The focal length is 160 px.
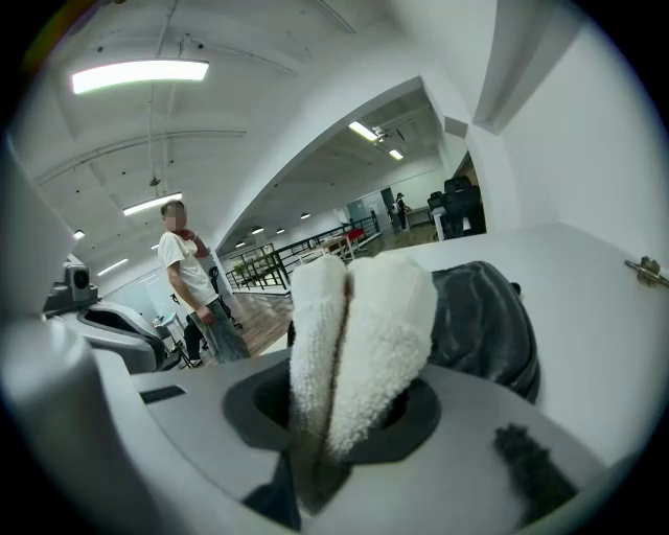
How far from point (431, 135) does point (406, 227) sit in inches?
126.82

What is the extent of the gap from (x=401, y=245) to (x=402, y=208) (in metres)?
1.97

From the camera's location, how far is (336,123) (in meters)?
1.39

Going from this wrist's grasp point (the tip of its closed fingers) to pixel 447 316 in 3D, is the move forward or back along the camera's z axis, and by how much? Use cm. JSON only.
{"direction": "forward", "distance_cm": 4.5}

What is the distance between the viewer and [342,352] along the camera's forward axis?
0.196 feet

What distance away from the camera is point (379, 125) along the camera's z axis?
8.379 ft

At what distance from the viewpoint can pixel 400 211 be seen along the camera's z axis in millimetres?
5121

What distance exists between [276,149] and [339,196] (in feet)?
10.95

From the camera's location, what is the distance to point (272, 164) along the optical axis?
2150 mm

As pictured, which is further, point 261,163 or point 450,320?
point 261,163

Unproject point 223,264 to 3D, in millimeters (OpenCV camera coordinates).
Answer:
(-4168, -162, 5027)

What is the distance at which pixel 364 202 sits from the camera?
5.08 metres

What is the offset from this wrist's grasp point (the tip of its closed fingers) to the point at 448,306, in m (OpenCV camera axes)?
(0.142, -0.008, 0.058)

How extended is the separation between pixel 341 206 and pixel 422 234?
273.8 cm

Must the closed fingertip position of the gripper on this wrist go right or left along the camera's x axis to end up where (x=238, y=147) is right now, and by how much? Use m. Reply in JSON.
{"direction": "left", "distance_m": 2.036}

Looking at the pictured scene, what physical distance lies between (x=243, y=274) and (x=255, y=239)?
128.1cm

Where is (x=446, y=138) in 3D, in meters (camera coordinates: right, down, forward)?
(2.145, -2.565, 2.167)

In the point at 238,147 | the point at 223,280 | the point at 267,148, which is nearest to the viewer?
the point at 267,148

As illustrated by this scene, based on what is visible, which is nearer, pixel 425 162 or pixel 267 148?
pixel 267 148

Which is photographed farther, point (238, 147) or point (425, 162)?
point (425, 162)

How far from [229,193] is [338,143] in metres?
3.27

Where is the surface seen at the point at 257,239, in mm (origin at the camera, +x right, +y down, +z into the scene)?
(-2689, -1000, 4947)

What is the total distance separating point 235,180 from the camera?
2.94 meters

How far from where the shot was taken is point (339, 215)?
16.469ft

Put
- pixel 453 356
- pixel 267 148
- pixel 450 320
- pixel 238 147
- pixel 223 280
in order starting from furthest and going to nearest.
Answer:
pixel 223 280 → pixel 238 147 → pixel 267 148 → pixel 450 320 → pixel 453 356

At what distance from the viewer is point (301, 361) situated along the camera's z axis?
0.06m

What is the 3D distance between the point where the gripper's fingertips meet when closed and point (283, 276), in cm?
387.1
